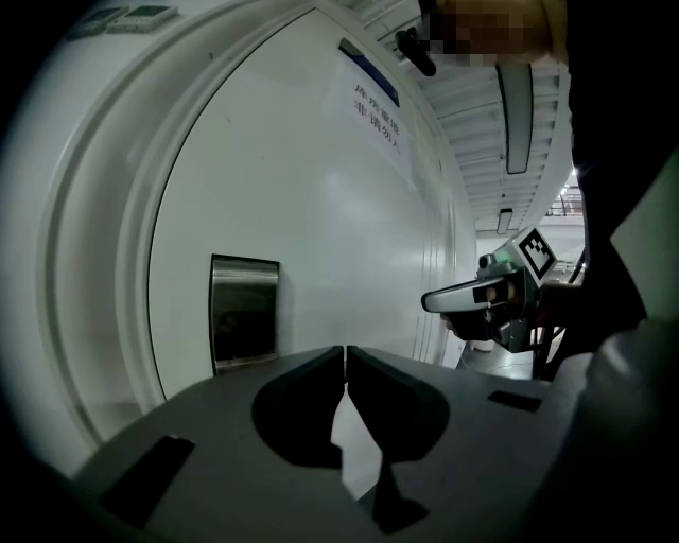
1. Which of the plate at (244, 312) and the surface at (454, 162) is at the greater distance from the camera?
the surface at (454, 162)
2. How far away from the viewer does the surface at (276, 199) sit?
6.7 inches
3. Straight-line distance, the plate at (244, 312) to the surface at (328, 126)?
11.6 inches
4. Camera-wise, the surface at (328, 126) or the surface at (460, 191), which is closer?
the surface at (328, 126)
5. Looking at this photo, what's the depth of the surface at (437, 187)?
24.4 inches
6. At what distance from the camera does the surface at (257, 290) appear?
6.0 inches
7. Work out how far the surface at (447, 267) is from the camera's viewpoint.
27.5 inches
